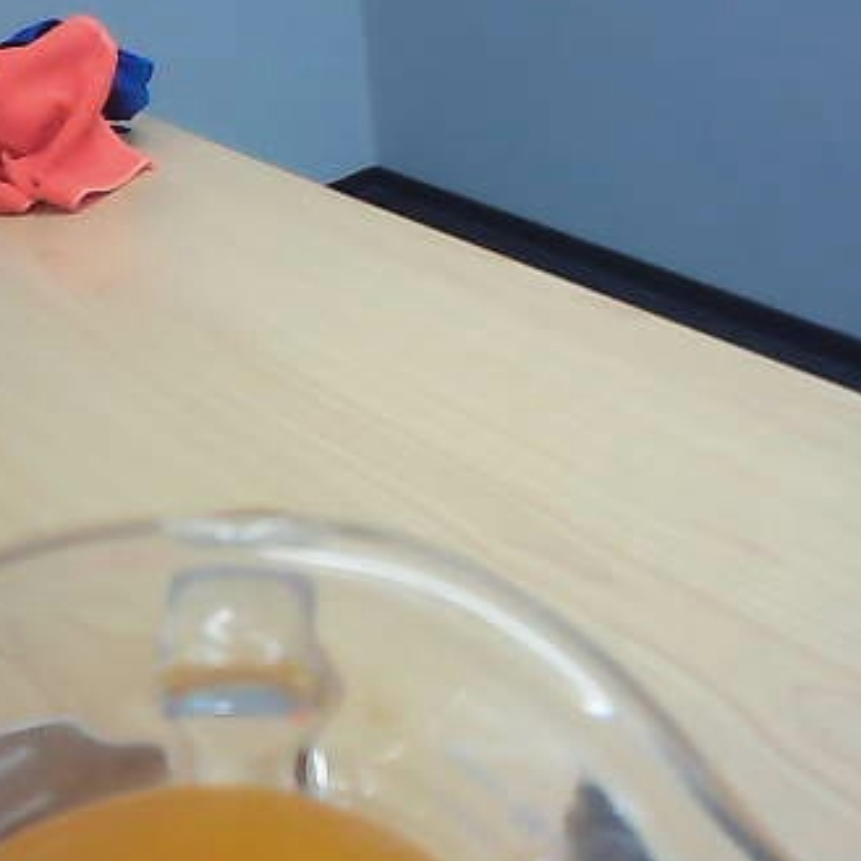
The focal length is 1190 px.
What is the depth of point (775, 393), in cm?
59.1
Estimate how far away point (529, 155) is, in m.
2.316
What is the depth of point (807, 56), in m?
1.751
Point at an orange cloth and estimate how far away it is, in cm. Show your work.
Location: (32, 142)
Endpoints: (1, 50), (66, 207)
Apparent size = √((66 − 1)² + (207 − 50)²) = 170 px
Real size ≈ 12.2 cm
Depth = focal length × real size / apparent size = 1190 × 12.2 / 170 = 85.4 cm
